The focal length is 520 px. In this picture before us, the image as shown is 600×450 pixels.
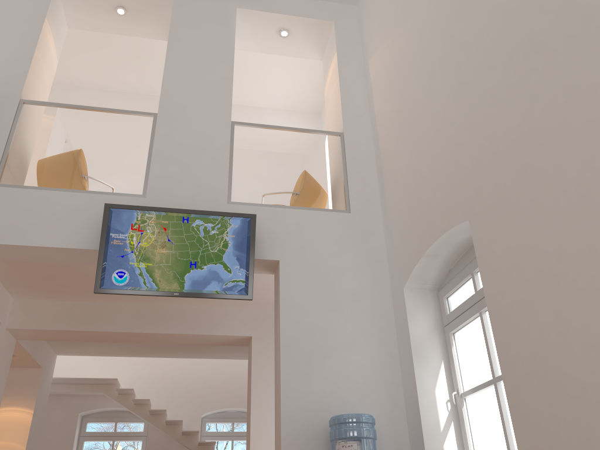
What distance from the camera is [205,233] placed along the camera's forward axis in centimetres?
485

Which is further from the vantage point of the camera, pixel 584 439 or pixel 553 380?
pixel 553 380

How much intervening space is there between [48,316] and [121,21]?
4.01 metres

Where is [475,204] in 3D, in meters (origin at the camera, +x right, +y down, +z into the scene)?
(1.23, -0.15, 3.65)

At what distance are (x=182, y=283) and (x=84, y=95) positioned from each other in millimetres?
5131

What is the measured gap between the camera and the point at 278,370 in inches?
185

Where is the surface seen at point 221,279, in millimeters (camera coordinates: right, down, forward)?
(-724, 503, 4771)

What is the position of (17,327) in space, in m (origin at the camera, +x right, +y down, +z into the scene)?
(-3.62, 1.31, 6.66)

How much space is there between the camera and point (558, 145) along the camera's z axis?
2822mm

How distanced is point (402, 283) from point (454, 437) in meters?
1.38

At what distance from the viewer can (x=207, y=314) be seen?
7.21m

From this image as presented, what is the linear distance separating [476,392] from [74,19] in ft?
21.5

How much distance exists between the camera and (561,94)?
283 cm

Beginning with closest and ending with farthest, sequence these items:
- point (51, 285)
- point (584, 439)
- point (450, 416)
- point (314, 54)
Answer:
point (584, 439) < point (450, 416) < point (51, 285) < point (314, 54)

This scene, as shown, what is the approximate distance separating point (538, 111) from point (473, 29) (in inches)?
45.3

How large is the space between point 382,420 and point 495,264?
1942 millimetres

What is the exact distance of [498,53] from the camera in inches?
138

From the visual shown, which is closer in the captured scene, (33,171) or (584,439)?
(584,439)

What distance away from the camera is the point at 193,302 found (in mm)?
7095

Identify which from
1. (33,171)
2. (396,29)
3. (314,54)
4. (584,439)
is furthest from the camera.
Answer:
(314,54)

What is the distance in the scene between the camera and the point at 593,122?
258 cm

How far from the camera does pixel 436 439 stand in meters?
4.23
